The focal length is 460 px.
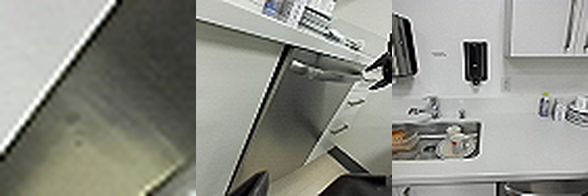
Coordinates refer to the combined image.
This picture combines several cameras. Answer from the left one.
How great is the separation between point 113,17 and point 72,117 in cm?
6.0

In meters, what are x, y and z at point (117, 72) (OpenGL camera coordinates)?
(0.009, 0.010, -0.190)

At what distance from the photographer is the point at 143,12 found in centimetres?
16.7

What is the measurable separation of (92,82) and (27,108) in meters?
0.037

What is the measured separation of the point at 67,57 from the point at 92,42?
30 mm

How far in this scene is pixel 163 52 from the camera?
0.610ft

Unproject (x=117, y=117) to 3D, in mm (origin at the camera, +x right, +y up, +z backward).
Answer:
(10, -10, -219)

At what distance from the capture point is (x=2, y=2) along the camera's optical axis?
0.403ft

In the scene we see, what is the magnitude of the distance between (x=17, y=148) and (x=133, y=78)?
0.066m

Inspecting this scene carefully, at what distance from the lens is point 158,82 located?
0.202m

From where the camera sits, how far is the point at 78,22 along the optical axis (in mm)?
133

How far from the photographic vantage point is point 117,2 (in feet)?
0.520

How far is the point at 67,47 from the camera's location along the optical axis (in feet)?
0.463

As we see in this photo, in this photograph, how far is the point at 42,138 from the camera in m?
0.220

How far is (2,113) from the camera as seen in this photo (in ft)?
0.535

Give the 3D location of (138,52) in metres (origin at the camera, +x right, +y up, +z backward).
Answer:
(0.016, 0.018, -0.182)
